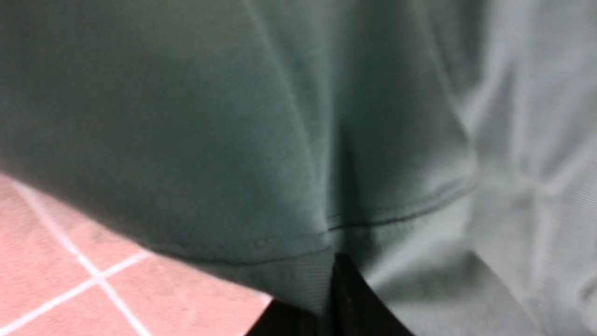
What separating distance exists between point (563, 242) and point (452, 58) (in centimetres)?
9.9

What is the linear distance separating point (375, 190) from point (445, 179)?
2.6cm

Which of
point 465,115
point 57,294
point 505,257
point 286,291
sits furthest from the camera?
point 505,257

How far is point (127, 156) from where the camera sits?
11.1cm

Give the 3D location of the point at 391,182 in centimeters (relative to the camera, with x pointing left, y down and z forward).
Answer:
(-2.8, 0.2, 14.1)

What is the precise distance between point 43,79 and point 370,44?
8.8cm

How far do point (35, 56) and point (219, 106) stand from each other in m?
0.044

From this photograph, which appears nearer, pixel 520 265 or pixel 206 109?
pixel 206 109

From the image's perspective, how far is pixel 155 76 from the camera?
0.108 metres

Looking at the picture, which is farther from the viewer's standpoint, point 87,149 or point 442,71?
point 442,71

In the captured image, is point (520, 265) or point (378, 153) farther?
point (520, 265)

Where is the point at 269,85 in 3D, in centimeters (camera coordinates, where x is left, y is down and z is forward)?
(1.0, -2.5, 11.5)

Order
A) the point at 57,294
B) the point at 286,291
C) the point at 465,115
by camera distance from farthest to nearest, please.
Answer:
the point at 465,115, the point at 57,294, the point at 286,291

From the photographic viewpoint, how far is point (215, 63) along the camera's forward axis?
0.110 meters

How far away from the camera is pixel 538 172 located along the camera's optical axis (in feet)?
0.539

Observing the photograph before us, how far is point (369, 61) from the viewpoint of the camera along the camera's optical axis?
0.129 meters

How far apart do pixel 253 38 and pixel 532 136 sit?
111 millimetres

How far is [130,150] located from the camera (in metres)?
0.111

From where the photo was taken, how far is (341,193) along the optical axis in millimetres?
137

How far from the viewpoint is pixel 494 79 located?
0.146 metres

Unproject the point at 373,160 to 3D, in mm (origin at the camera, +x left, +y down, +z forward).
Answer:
(-22, -5, 139)

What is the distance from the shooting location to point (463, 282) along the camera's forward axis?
0.574 feet

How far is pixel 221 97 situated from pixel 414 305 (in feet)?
0.364
